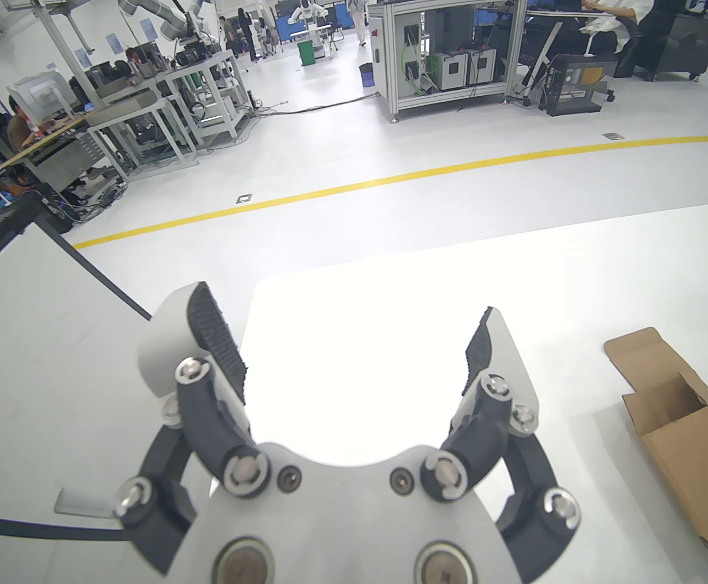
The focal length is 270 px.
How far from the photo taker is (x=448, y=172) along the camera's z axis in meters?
1.835

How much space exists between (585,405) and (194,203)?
2852 millimetres

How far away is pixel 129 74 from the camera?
296.5 centimetres

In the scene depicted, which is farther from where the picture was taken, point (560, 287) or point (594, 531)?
point (560, 287)

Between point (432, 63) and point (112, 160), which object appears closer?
point (432, 63)

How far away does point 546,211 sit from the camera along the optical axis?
1.420m

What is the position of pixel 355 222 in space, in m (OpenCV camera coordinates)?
(0.064, -0.471, 1.697)

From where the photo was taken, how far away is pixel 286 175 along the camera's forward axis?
7.608ft

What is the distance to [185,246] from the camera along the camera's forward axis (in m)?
1.973

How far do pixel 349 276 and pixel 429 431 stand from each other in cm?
25.9

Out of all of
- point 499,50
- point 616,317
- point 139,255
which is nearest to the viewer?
point 616,317

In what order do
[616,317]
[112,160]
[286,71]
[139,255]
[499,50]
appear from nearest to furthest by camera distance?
1. [616,317]
2. [139,255]
3. [499,50]
4. [112,160]
5. [286,71]

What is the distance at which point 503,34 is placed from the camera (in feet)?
7.650

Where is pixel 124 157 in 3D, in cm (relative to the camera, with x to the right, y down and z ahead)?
(-306.7, -191.8, 346.9)

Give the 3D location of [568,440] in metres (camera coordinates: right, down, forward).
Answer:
(0.224, 0.146, 0.250)

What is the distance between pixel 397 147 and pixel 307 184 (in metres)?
0.842

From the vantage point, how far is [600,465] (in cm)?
23.0

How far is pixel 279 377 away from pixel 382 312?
172 millimetres

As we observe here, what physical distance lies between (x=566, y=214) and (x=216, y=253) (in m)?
2.156

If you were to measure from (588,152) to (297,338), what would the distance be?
2454mm

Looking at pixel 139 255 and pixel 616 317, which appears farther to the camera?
pixel 139 255

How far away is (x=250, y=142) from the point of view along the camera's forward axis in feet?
10.046

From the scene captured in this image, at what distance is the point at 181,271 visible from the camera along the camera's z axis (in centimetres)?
178.7
